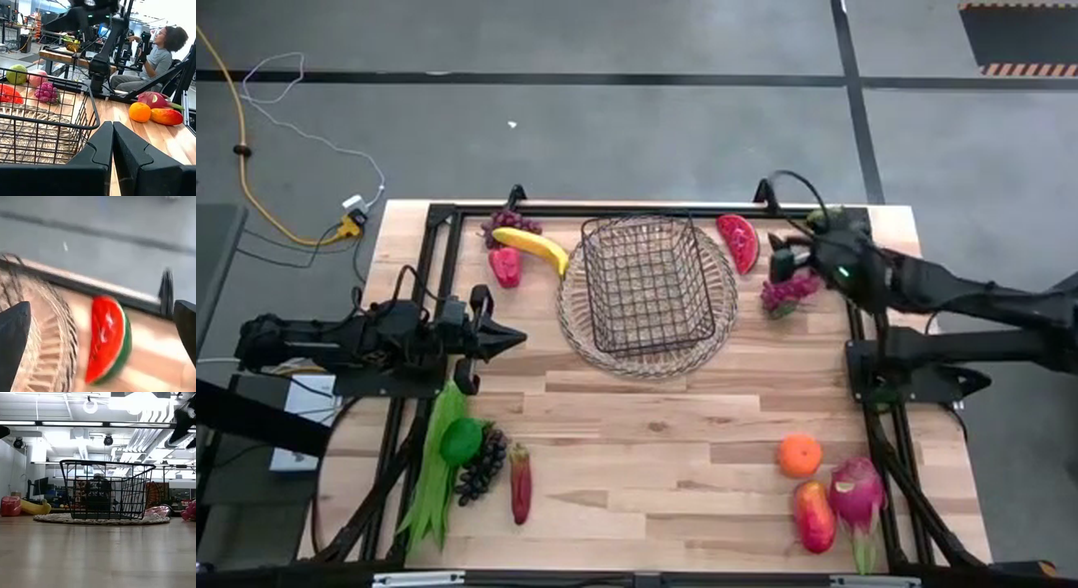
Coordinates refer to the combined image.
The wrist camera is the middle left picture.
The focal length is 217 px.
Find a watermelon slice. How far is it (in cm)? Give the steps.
Pixel: (107, 332)
Opposite edges: (90, 339), (132, 343)
Apparent size = sqrt((132 - 90)^2 + (343 - 339)^2) = 42 px
Real size: about 6.2 cm
Distance from the camera = focal length * real size / apparent size = 217 * 6.2 / 42 = 32.0 cm
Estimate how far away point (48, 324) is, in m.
0.366
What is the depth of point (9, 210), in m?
2.333
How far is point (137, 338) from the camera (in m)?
0.341
